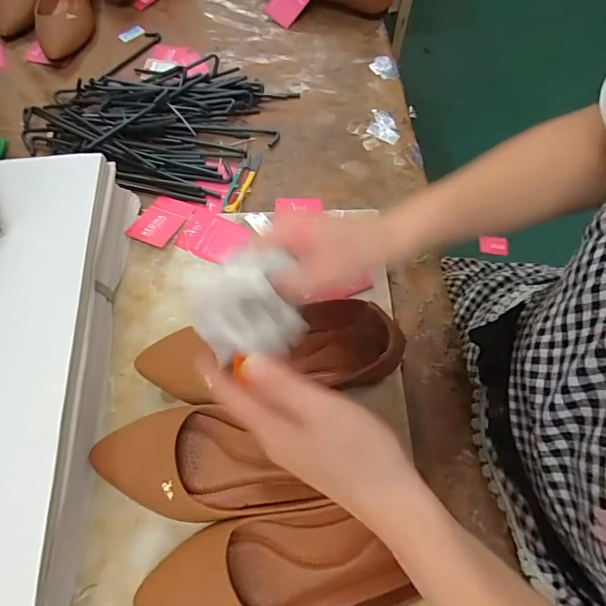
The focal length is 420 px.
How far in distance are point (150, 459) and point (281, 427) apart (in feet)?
0.523

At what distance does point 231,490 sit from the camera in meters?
0.367

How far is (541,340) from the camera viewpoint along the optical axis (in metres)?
0.312

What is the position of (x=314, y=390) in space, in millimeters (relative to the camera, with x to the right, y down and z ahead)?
(5, 50, 260)

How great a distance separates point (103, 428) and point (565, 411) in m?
0.363

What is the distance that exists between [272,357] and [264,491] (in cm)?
15.8

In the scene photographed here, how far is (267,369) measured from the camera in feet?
0.868

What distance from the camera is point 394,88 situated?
57.7 cm

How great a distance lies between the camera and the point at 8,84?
0.555 meters

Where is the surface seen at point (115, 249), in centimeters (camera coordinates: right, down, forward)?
(-20.6, -5.9, 43.2)

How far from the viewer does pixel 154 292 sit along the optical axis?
0.439 m

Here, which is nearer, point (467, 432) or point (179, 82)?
point (467, 432)

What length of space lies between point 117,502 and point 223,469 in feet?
0.324

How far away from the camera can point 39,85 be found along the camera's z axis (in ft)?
1.841

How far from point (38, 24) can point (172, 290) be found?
0.505 meters

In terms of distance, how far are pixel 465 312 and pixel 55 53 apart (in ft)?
2.313

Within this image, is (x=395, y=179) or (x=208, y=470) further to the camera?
(x=395, y=179)

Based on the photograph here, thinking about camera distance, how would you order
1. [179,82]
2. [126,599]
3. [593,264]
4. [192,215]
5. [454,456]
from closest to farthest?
[593,264]
[126,599]
[454,456]
[192,215]
[179,82]

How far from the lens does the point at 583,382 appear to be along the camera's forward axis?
0.266m

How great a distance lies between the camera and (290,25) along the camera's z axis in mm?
629

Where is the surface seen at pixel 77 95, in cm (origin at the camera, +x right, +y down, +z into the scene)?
(-32.6, -29.9, 54.2)

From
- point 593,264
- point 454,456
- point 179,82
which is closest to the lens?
point 593,264

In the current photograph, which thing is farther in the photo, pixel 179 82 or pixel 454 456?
pixel 179 82
